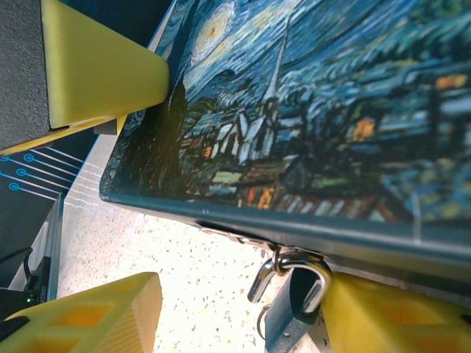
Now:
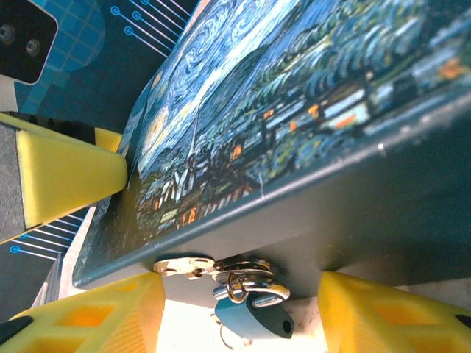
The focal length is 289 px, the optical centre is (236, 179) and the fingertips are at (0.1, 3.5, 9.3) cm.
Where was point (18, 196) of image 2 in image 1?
[41, 86]
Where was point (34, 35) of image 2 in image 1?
out of view
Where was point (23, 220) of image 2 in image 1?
[47, 117]
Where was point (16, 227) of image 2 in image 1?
[39, 126]
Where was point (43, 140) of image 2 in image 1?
[73, 16]
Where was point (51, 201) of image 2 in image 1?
[82, 100]
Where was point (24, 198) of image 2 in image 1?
[50, 88]
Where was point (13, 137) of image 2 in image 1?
[38, 5]
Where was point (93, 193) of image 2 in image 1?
[130, 99]
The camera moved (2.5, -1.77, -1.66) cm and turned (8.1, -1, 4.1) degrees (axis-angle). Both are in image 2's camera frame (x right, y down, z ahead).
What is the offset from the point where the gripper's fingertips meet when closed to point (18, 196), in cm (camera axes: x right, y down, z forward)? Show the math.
In image 1: (41, 86)
Lens distortion: small
With the camera's turn undone = (41, 86) rotated by (-8.1, 1, -4.1) degrees = (50, 143)
Disparity in y = 143 − 196 = -53 px
Pixels from centre = 143 − 179 = -36 px
Depth = (focal length × move down − pixels from centre × move ahead) ÷ disparity = (289 × (-1.77) − (-36) × (-1.66)) ÷ (-53) = (-511.53 − 59.76) ÷ (-53) = -571.29 ÷ (-53) = 10.8 cm
Right of the camera ≈ -8.3 cm
Down from the camera ≈ 0.7 cm
Offset = (right, down, depth) − fingertips = (-8.3, 0.7, 10.8) − (0.1, 3.5, 9.3) = (-8.4, -2.8, 1.5) cm
If I closed now, would that point be between the fingertips? no
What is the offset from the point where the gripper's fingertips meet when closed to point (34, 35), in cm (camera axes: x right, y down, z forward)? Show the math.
In image 1: out of view, so can't triangulate
Estimated depth ≈ 16.3 cm
Right of the camera = (x − centre x) × depth ÷ focal length = (34 − 236) × 16.3 ÷ 289 = -11.4 cm
Down from the camera = (y − centre y) × depth ÷ focal length = (35 − 179) × 16.3 ÷ 289 = -8.1 cm
Offset = (right, down, depth) − fingertips = (-11.4, -8.1, 16.3) − (0.1, 3.5, 9.3) = (-11.5, -11.6, 7.0) cm
If I closed now, would that point be between the fingertips? no
